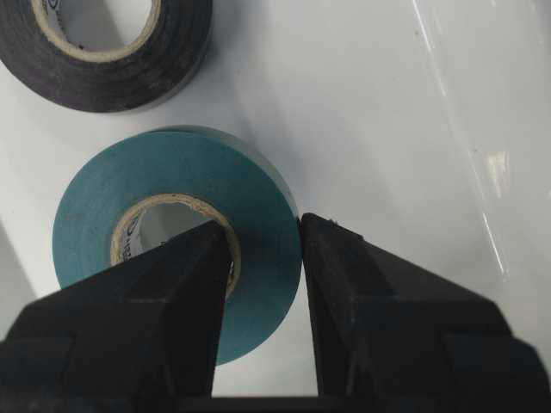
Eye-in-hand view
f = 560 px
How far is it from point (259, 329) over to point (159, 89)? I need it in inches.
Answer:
3.1
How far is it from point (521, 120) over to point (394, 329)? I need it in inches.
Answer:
5.4
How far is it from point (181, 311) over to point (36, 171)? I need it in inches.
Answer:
4.6
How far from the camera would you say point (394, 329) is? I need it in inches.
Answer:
3.2
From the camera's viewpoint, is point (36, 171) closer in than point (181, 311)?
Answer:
No
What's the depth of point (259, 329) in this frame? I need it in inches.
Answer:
6.1
